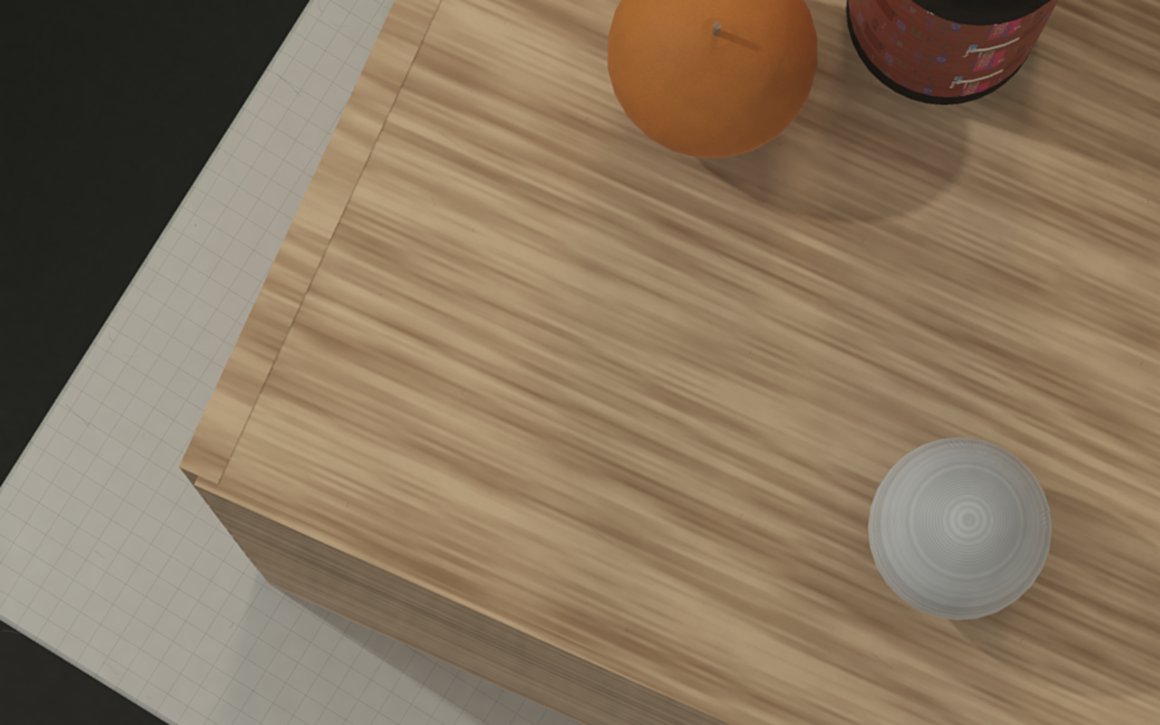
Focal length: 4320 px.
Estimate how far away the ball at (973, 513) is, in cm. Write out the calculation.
Actual span ≈ 6.1 cm
Opposite edges: (895, 592), (1023, 464)
Span in pixels = √((1023 - 895)² + (592 - 464)²) = 181 px
Depth = focal length × actual span / span in pixels = 4320 × 6.1 / 181 = 145.6 cm
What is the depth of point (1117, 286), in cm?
151.6
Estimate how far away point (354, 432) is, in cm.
150.7
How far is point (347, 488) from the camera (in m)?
1.504
